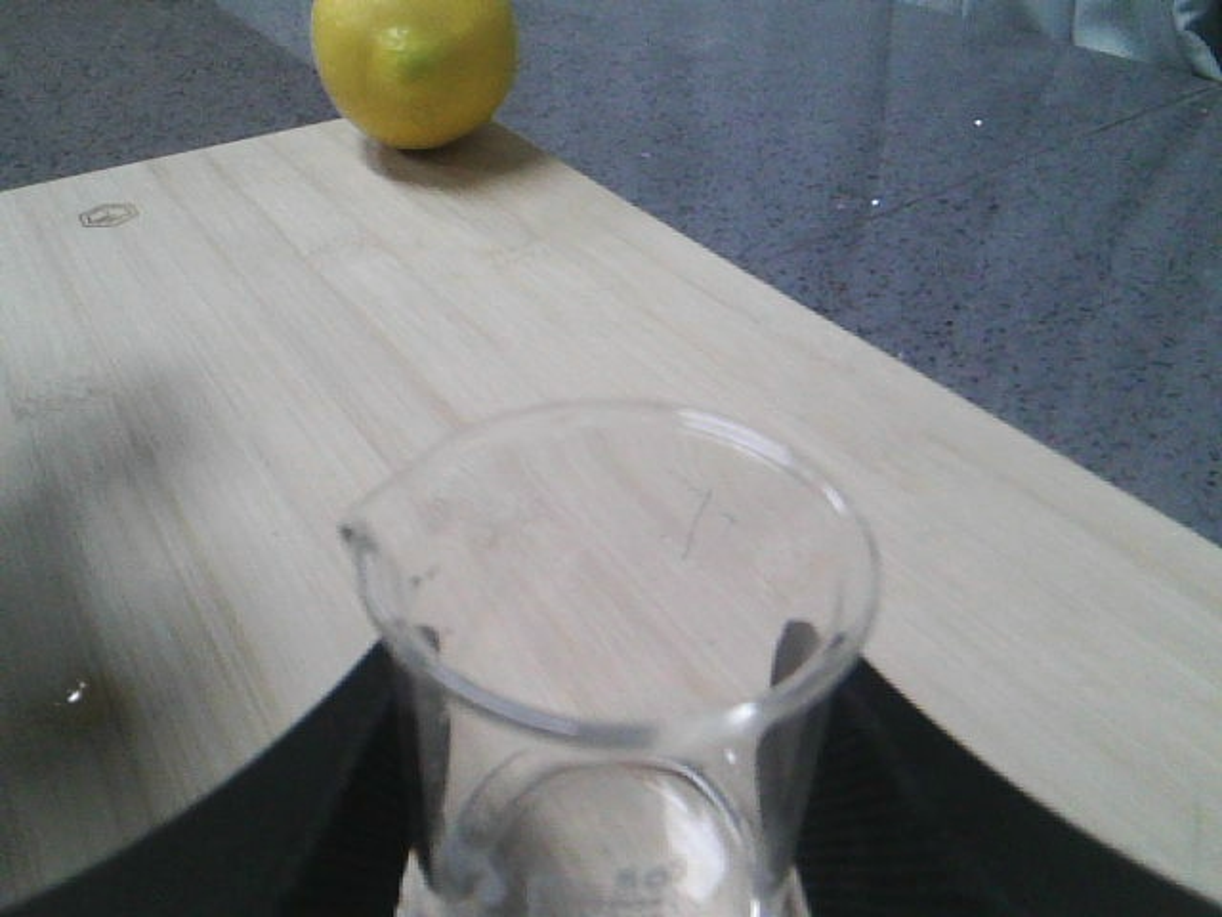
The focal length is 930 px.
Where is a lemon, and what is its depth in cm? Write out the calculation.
Position in the image: (417, 71)
Endpoints: (319, 74), (512, 74)
Size in pixels = 512 - 319 = 193 px
True size ≈ 5.9 cm
Distance from the camera = focal length · true size / size in pixels = 930 · 5.9 / 193 = 28.4 cm
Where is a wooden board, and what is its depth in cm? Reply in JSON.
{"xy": [308, 300], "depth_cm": 24.7}
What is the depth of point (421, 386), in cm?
21.8
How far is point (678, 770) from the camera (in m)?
0.078
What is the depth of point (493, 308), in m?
0.245
